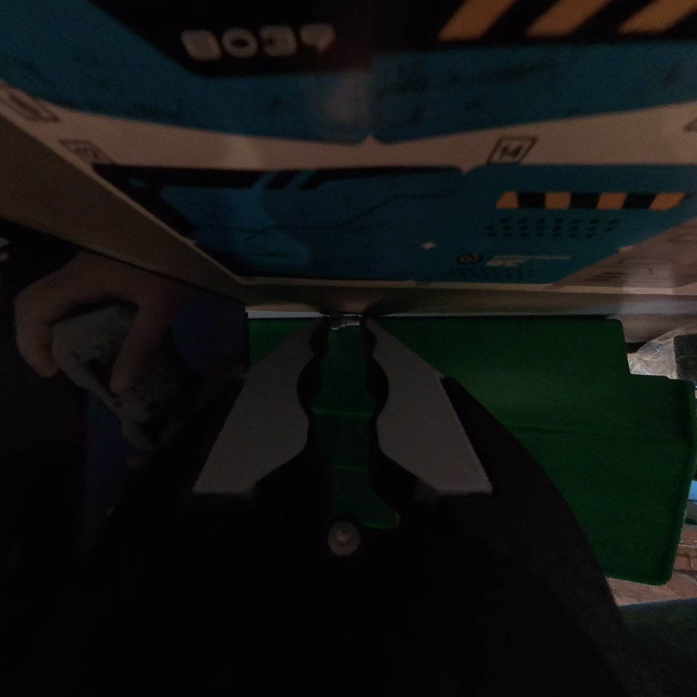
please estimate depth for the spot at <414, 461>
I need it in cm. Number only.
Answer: 6.9
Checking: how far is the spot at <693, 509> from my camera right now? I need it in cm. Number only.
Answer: 332.1
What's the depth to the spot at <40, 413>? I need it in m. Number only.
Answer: 0.063
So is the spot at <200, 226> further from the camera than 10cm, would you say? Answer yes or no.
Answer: No.
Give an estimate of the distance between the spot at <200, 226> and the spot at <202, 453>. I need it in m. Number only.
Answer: 0.052
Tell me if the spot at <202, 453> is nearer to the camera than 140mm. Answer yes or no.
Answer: Yes.
